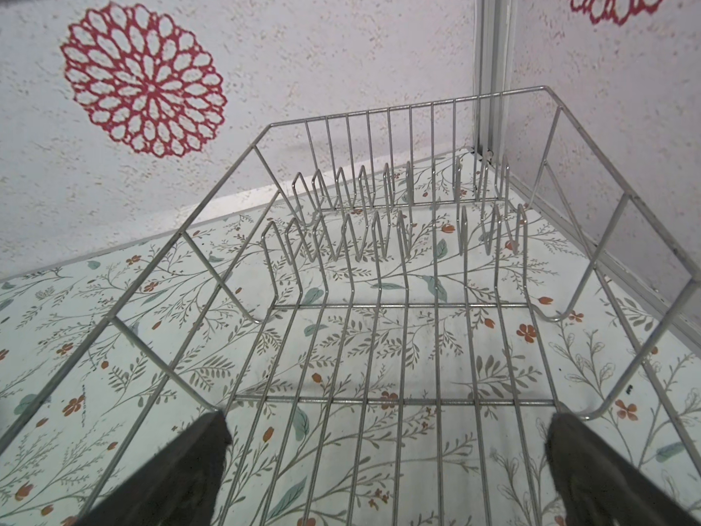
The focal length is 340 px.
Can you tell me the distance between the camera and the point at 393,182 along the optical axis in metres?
0.467

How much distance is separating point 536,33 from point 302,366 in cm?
45.6

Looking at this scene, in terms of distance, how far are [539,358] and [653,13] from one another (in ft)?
0.956

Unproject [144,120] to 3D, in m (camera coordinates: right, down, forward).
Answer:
(-0.267, -0.178, 0.466)

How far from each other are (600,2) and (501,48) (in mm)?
162

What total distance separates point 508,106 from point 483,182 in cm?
14.8

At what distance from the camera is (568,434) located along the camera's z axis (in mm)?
81

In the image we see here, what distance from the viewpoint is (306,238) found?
1.421ft

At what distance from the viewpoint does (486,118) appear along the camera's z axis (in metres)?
0.513

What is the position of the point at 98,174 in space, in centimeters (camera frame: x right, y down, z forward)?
(-34.0, -11.6, 49.6)

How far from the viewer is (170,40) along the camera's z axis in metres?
0.417

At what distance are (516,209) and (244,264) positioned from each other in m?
0.333

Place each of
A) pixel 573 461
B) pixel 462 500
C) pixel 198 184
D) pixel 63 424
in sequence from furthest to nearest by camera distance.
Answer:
pixel 198 184 → pixel 63 424 → pixel 462 500 → pixel 573 461

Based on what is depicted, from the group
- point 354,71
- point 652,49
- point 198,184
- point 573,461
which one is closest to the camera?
point 573,461

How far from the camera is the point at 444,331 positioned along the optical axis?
0.953 feet

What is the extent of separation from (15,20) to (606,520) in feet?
1.966

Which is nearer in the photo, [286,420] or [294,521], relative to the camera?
[294,521]

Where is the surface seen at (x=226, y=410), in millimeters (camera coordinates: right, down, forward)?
(-95, 108, 284)

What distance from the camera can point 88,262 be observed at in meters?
0.499

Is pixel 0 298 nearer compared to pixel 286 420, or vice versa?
pixel 286 420

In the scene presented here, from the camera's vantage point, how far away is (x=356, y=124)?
0.512 meters

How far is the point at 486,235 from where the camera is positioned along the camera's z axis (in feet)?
1.182

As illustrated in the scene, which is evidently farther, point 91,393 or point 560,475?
point 91,393
